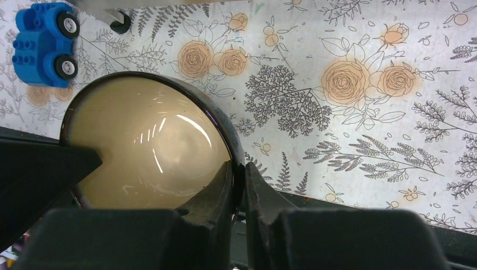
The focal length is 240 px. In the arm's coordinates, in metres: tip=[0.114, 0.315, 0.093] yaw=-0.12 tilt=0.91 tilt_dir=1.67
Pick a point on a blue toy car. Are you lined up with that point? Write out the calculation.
Blue toy car: at (45, 66)
Spot straight below the gripper: (265, 157)
Gap right in the image ≈ -0.231 m
Gap up in the image ≈ 0.097 m
Image right, in the arm's axes = (cos(yaw), sin(yaw)) = (cos(-0.12), sin(-0.12)) = (0.993, -0.120)
Image up, in the arm's axes = (-sin(yaw), cos(yaw)) = (0.120, 0.993)
Move = gap right * image right + gap up * image up = -0.231 * (0.993, -0.120) + 0.097 * (0.120, 0.993) = (-0.218, 0.124) m
Goal = tip + move = (0.114, 0.315) + (-0.218, 0.124) = (-0.104, 0.439) m
Length of the move = sqrt((-0.218)^2 + 0.124^2) = 0.251 m
Lined up (within 0.02 m)? 0.251 >= 0.02, so no
